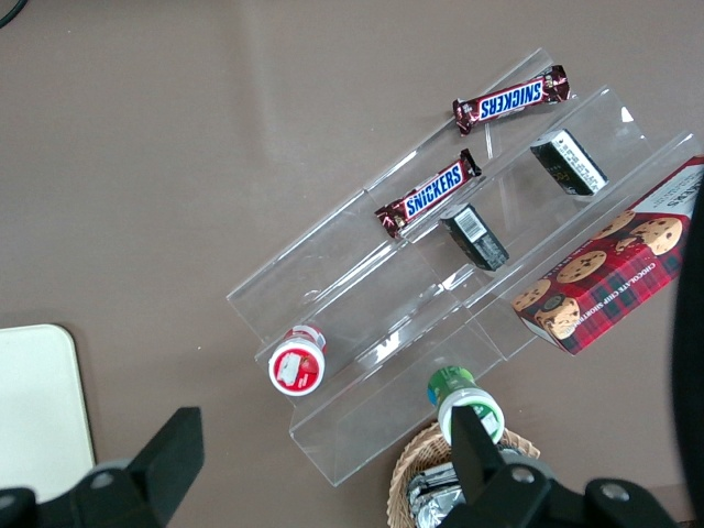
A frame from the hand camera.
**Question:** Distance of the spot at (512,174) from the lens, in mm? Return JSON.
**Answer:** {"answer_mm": 586}

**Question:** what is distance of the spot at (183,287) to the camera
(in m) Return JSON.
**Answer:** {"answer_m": 0.590}

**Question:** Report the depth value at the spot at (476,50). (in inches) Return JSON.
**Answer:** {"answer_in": 22.4}

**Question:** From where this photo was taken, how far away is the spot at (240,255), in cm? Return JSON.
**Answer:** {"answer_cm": 58.8}

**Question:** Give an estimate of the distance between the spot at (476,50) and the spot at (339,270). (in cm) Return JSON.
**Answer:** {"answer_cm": 33.8}

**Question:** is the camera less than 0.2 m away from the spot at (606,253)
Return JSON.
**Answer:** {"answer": false}

